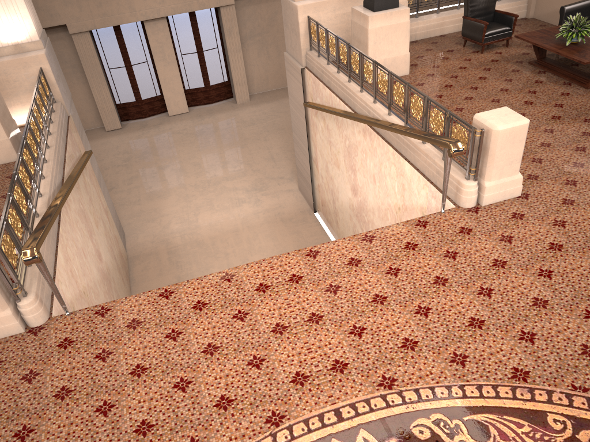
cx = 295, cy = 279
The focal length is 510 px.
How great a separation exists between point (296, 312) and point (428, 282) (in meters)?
1.16

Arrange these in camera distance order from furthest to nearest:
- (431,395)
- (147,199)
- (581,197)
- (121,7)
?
(121,7)
(147,199)
(581,197)
(431,395)

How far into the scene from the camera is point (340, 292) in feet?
14.3

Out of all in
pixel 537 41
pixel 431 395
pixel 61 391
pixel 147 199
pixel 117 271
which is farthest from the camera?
pixel 147 199

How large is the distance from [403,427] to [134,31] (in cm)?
1426

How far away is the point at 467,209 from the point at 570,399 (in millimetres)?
2283

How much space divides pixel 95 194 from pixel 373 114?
4.79 meters

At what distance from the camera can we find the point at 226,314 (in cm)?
428

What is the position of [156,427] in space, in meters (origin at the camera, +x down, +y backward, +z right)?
(1.03, -3.50, -0.95)

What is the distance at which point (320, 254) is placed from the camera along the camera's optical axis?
4.78 m

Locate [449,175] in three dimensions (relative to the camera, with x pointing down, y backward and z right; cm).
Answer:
(-106, -519, 158)

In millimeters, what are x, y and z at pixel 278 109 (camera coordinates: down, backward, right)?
(-5035, -15056, -487)

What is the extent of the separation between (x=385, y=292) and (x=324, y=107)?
14.6 ft

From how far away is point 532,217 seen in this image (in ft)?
16.0

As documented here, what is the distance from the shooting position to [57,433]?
11.6ft

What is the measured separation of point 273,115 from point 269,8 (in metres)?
3.19

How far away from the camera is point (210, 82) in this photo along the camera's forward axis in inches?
608

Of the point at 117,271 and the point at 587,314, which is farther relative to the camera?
the point at 117,271

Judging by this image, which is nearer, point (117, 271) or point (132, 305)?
point (132, 305)

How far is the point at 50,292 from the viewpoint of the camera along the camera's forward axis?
15.4 feet

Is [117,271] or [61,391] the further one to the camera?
[117,271]

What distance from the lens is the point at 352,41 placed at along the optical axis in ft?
26.6

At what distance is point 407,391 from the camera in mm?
3524
